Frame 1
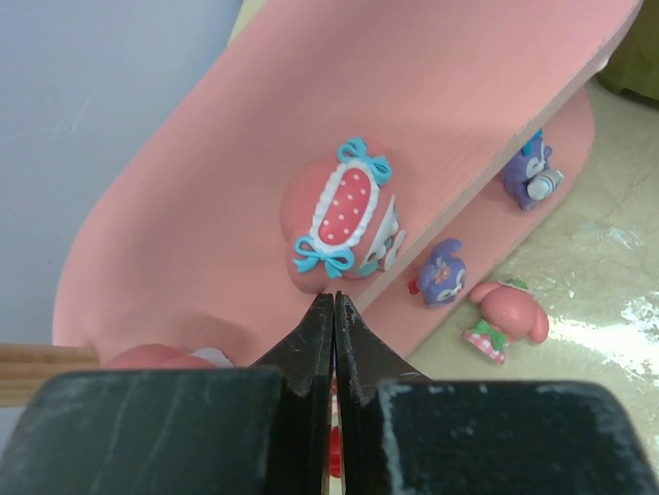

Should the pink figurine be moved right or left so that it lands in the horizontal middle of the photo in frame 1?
Left.
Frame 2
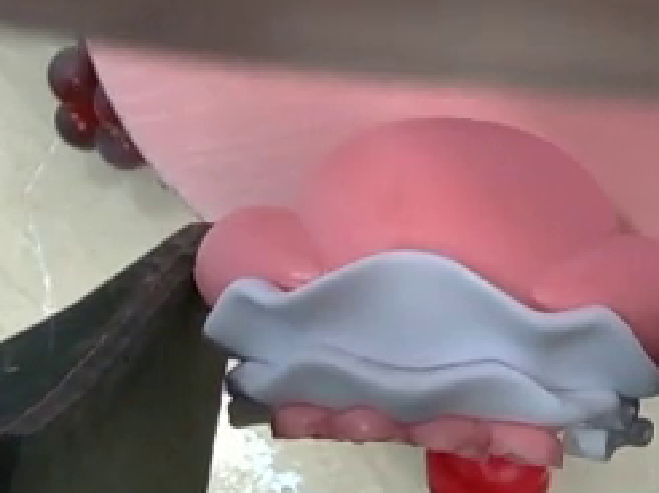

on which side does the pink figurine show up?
Right.
